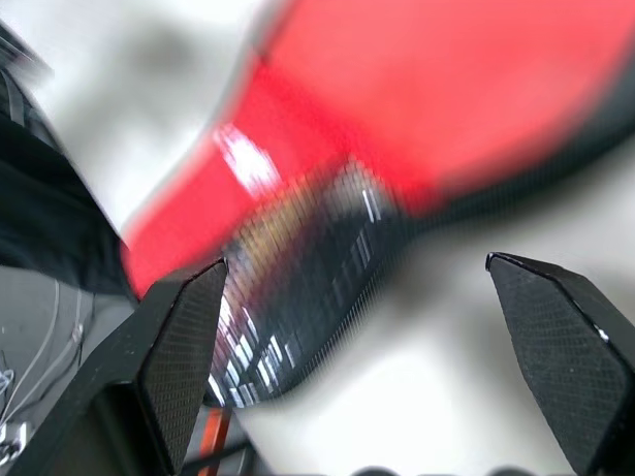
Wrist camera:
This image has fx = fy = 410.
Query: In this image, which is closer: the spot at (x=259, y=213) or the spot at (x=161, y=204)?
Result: the spot at (x=259, y=213)
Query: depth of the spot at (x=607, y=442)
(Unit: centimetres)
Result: about 6.4 centimetres
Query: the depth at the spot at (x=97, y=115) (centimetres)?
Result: about 29.2 centimetres
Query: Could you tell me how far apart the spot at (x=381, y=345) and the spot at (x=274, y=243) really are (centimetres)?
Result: about 5.4 centimetres
